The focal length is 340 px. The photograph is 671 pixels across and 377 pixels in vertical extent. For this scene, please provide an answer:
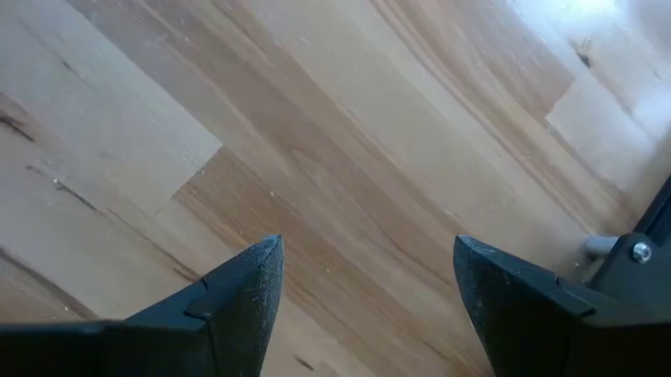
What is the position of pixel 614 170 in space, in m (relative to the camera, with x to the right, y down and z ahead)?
(0.164, -0.012, 0.200)

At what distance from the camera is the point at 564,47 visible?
0.196 metres

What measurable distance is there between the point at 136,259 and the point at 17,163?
0.060m

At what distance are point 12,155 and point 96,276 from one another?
0.194ft

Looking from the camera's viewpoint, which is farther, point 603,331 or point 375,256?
point 375,256

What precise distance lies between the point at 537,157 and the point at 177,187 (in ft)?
0.613

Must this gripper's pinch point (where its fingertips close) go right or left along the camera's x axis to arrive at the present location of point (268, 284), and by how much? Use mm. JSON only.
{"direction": "left", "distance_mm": 30}

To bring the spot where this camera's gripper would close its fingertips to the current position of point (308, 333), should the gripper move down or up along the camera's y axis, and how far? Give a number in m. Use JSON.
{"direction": "down", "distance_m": 0.049}

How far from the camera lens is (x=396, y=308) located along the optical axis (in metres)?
0.168

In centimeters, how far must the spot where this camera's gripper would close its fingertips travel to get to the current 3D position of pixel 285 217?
6.1

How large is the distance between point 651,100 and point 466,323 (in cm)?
18.1

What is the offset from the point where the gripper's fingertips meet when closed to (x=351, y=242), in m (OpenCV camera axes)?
(-0.005, 0.007, 0.056)

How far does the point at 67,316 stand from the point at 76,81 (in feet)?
0.322

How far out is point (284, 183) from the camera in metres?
0.159

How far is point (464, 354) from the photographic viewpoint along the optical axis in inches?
6.91

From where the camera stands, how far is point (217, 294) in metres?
0.067

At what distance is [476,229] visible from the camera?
0.588 ft

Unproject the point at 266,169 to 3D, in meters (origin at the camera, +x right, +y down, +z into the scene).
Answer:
(-0.034, -0.010, 0.157)

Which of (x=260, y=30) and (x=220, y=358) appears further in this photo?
(x=260, y=30)

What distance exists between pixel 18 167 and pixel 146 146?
0.158 feet

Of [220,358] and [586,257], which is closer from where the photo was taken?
[220,358]

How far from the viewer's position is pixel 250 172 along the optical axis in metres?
0.156

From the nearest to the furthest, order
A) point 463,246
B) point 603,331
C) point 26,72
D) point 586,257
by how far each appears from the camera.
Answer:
point 603,331 < point 463,246 < point 26,72 < point 586,257

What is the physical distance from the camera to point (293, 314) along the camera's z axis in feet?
0.517

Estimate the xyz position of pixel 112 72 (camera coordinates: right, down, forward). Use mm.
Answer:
(-98, -51, 145)

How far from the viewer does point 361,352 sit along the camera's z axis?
164 mm

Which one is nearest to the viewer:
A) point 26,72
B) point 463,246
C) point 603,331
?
point 603,331
